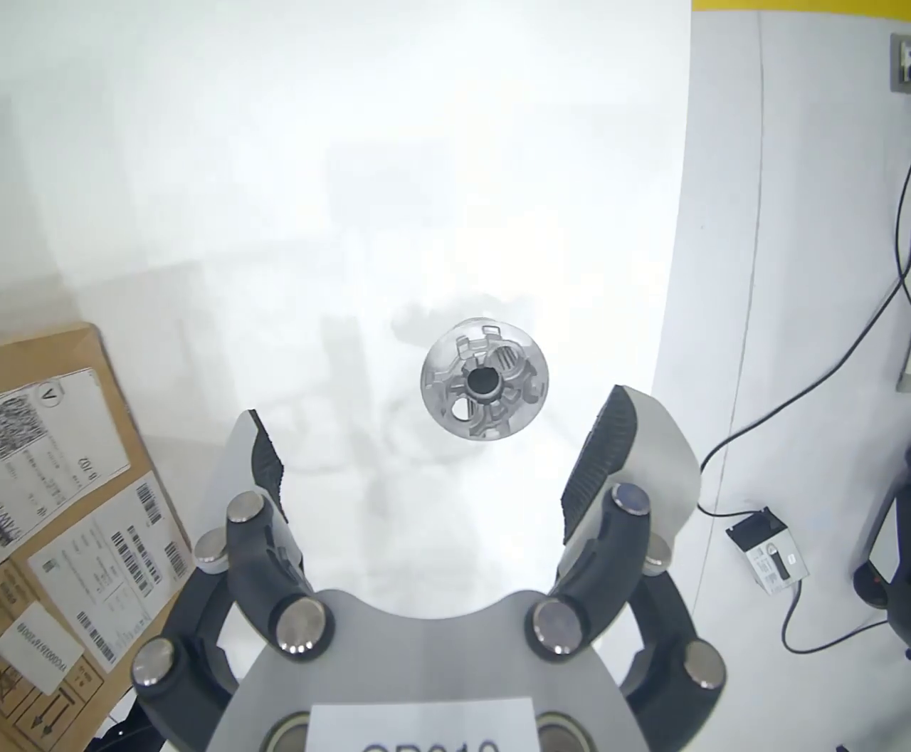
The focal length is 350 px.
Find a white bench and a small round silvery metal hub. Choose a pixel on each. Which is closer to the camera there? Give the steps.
White bench: at (356, 213), depth: about 18.5 cm
Small round silvery metal hub: at (484, 388), depth: about 15.0 cm
Compare the depths: 15.0 < 18.5
Closer to the camera: small round silvery metal hub
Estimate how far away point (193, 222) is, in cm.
18.9
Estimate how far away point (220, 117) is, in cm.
17.2
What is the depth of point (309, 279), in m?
0.197
